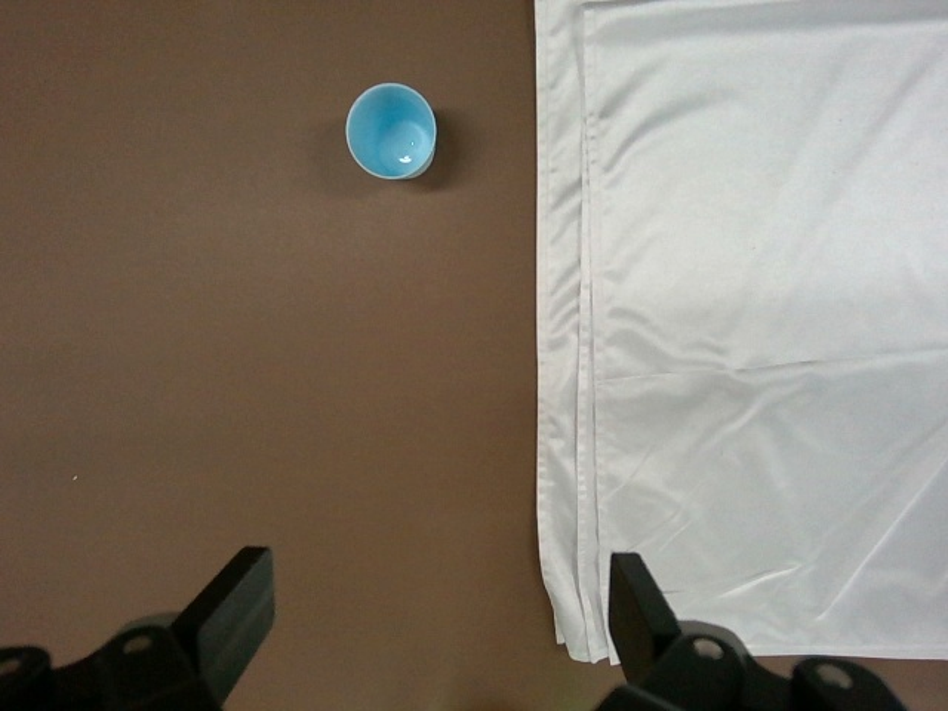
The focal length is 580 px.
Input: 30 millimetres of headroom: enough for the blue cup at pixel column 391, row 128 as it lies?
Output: No.
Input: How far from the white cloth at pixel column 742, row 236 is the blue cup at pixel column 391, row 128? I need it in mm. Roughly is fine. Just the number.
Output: 357
